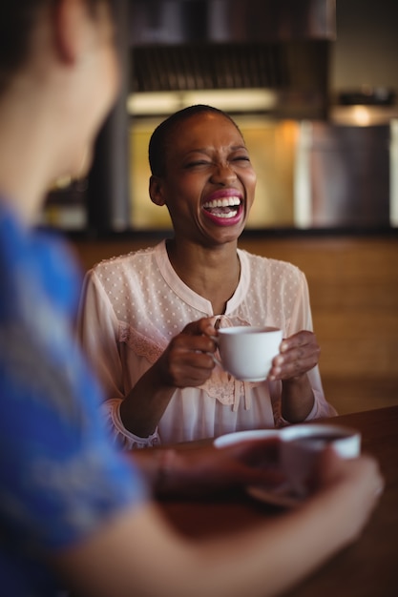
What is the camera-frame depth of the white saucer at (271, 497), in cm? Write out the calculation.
Edge pixels: (247, 489), (303, 500)
Physical size across the view: about 7.4 cm
Size in the image = sqrt((303 - 247)^2 + (500 - 489)^2) = 57 px
Focal length: about 730 px
Distance from the camera = focal length * physical size / size in the image = 730 * 7.4 / 57 = 94.8 cm
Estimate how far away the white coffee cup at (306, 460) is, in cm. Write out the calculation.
Edge pixels: (280, 453), (360, 453)
Physical size across the view: about 9.9 cm
Size in the image = 360 - 280 = 80 px
Distance from the camera = focal length * physical size / size in the image = 730 * 9.9 / 80 = 90.3 cm
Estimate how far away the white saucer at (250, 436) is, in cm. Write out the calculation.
Edge pixels: (213, 443), (279, 430)
Physical size across the view: about 9.9 cm
Size in the image = sqrt((279 - 213)^2 + (443 - 430)^2) = 67 px
Distance from the camera = focal length * physical size / size in the image = 730 * 9.9 / 67 = 107.9 cm
